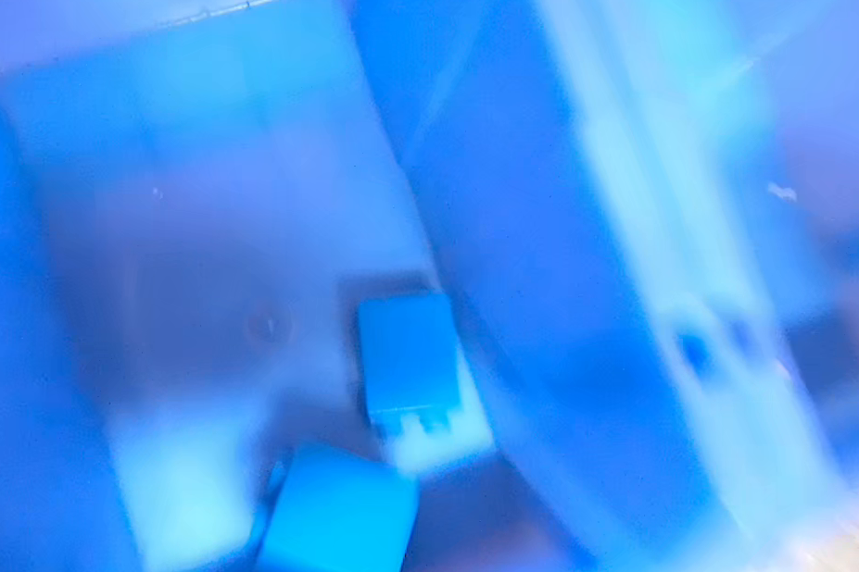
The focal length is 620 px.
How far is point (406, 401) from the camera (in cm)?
21.0
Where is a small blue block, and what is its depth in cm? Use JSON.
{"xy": [345, 509], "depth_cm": 18.6}
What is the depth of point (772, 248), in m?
0.250
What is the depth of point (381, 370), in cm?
21.2
